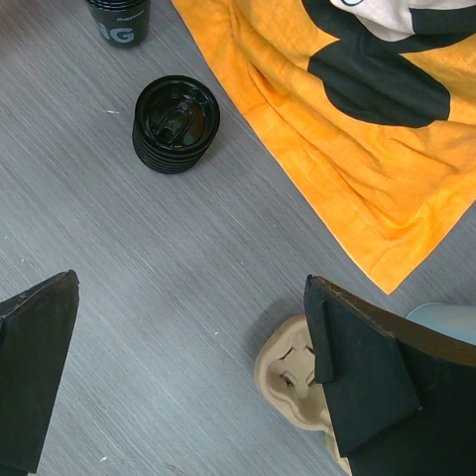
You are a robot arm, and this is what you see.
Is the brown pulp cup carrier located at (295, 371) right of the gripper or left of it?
right
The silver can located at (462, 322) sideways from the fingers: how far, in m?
0.283 to the right
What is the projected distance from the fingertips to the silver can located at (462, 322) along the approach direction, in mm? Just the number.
110
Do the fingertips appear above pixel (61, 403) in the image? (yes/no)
Yes.
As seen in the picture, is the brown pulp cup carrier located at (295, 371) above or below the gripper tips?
Below.
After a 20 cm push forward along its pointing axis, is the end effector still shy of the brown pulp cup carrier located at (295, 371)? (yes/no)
No.
